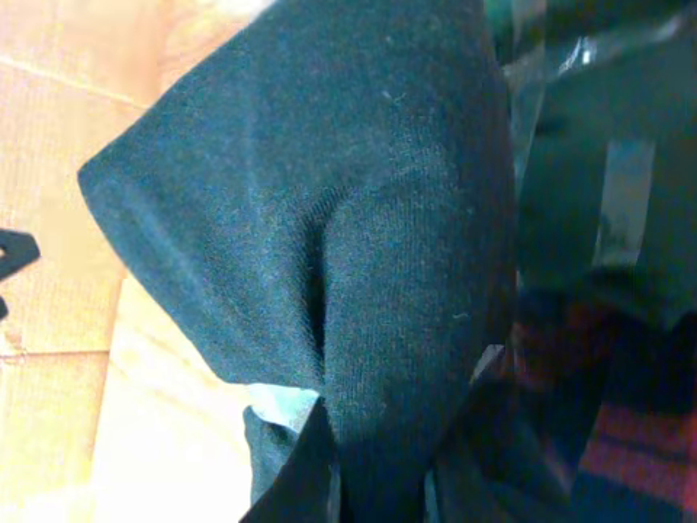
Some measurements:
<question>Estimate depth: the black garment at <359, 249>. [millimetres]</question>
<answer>Close to 80 mm.</answer>
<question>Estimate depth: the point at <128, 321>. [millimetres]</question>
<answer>Close to 716 mm.</answer>
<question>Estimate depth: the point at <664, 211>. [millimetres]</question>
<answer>Close to 133 mm.</answer>
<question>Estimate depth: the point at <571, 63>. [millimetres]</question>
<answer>Close to 152 mm.</answer>
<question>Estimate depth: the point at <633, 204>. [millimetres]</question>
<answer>Close to 137 mm.</answer>
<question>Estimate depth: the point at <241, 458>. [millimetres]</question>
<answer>Close to 476 mm.</answer>
